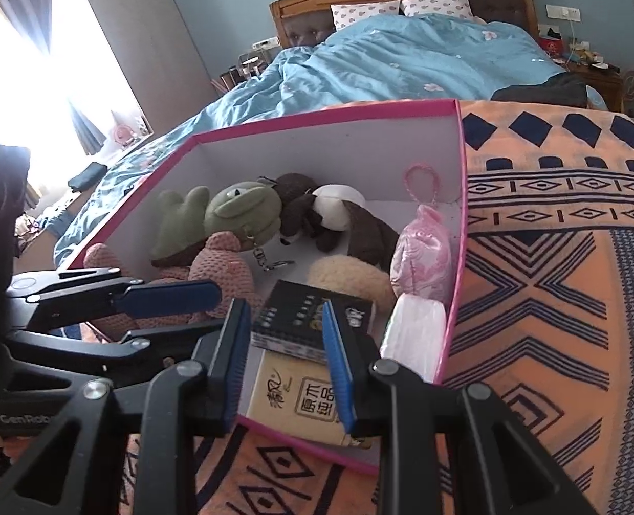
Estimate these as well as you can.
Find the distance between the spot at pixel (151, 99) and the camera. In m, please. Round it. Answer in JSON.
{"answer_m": 2.0}

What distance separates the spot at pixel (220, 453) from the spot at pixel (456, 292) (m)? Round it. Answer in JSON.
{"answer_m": 0.2}

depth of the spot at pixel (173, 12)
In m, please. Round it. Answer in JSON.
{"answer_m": 2.0}

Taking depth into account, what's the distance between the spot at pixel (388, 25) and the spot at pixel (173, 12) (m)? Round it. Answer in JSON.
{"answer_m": 2.1}

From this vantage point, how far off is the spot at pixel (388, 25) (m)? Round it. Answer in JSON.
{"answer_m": 1.2}

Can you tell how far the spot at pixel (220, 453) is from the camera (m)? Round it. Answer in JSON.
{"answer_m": 0.2}

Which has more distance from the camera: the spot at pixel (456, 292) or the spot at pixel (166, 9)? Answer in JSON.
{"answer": "spot at pixel (166, 9)"}

